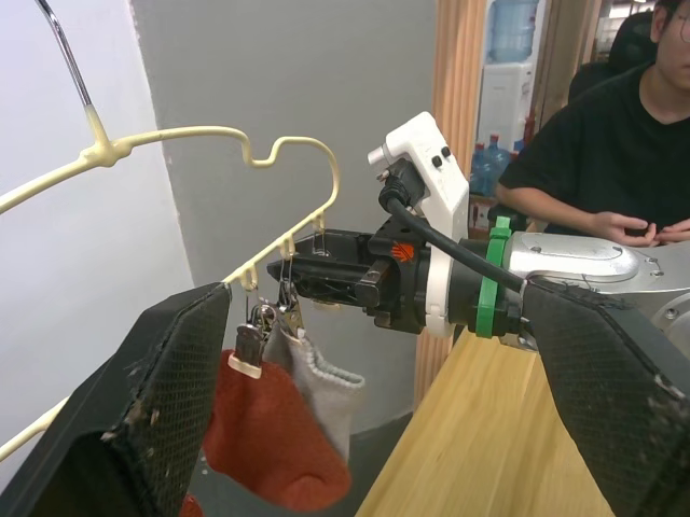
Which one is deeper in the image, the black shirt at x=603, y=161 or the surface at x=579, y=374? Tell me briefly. The black shirt at x=603, y=161, I'd say.
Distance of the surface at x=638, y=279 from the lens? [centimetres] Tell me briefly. Roughly 21.7 centimeters.
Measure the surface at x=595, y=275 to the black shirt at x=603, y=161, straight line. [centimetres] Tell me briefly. Around 86.1 centimeters.
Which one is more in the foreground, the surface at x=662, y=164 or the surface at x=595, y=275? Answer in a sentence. I'd say the surface at x=595, y=275.
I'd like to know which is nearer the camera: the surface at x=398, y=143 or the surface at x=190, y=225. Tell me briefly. The surface at x=398, y=143, by the look of it.
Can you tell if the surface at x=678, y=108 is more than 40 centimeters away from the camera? Yes.
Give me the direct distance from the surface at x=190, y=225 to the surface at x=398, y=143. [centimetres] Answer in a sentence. I get 83.7 centimeters.
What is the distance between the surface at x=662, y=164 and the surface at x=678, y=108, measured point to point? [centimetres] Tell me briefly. Somewhere around 11.1 centimeters.
